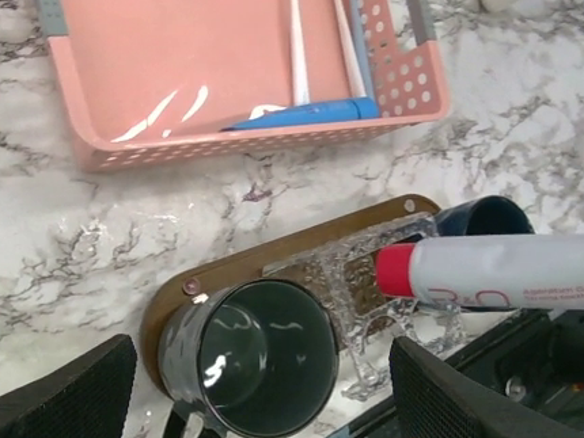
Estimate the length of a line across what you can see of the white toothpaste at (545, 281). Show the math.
True span ≈ 3.0 cm
Edge pixels: (545, 236), (545, 308)
Span in pixels = 308 - 236 = 72 px
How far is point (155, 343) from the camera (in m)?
0.35
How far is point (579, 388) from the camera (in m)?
0.61
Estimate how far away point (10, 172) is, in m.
0.34
